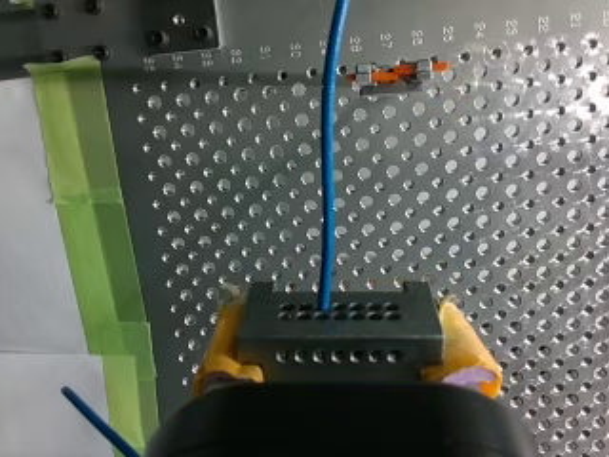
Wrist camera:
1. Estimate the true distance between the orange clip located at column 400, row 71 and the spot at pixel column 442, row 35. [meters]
0.154 m
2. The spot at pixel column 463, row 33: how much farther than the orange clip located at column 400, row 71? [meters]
0.132 m
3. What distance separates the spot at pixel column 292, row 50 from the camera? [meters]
0.385 m
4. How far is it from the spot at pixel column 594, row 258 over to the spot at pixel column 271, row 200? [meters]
0.230 m
